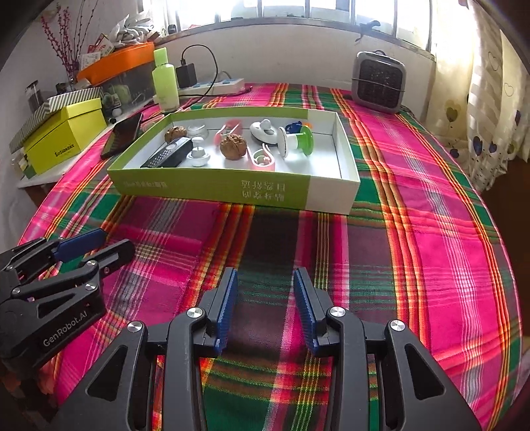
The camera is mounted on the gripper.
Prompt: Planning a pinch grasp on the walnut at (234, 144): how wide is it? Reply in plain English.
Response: Somewhere near 0.028 metres.

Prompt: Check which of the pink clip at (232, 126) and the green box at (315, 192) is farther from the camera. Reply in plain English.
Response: The pink clip is further.

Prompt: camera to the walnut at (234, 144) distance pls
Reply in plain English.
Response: Its depth is about 0.197 metres.

